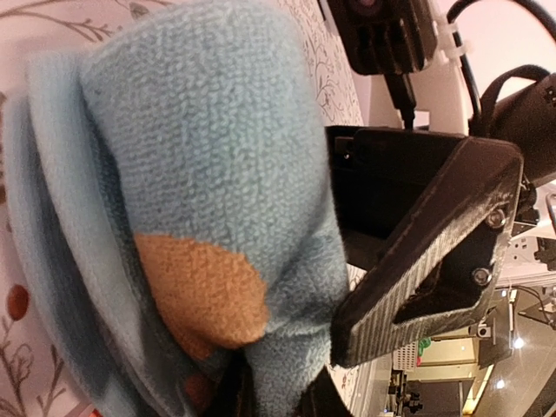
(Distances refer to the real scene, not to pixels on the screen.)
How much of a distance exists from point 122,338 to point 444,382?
3.981 m

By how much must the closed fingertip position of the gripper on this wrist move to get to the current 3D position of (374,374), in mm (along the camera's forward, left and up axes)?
(368, -182, -262)

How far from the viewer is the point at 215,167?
0.171 ft

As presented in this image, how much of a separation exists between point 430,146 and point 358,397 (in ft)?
1.222

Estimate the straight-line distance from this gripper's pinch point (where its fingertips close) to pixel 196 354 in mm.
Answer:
32

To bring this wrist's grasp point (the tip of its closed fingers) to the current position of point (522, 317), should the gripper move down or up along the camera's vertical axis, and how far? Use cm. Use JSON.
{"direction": "down", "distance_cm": 30.8}

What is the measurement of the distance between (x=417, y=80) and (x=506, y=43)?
62.6cm

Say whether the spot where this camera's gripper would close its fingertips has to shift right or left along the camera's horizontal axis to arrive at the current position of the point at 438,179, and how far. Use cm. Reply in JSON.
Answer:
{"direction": "right", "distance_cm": 4.5}

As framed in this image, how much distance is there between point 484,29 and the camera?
45.2 centimetres

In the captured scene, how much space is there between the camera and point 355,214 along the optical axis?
13.2 cm

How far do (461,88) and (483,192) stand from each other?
2.90 inches

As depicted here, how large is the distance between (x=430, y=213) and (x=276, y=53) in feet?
0.165

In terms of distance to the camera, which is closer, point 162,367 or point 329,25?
point 162,367

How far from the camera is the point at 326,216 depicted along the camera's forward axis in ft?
0.216

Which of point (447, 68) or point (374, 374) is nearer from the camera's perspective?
point (447, 68)

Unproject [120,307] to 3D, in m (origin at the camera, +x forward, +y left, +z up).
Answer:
(0.064, 0.039, -0.026)

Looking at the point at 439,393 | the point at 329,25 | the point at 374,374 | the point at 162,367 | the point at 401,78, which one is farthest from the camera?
the point at 439,393

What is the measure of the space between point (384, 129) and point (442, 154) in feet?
0.090

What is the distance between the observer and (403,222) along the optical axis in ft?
0.223

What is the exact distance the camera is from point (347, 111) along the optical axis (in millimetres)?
425

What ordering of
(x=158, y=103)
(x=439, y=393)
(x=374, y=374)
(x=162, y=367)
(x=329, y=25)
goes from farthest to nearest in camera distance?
(x=439, y=393) → (x=374, y=374) → (x=329, y=25) → (x=162, y=367) → (x=158, y=103)

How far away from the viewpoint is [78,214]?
0.057m

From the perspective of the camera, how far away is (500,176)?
6.6 cm

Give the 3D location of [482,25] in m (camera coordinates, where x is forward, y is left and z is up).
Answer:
(0.449, -0.446, 0.384)

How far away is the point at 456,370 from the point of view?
2.925 m

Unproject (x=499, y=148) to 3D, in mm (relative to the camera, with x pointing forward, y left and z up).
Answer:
(74, -71, 17)

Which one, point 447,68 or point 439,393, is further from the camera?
point 439,393
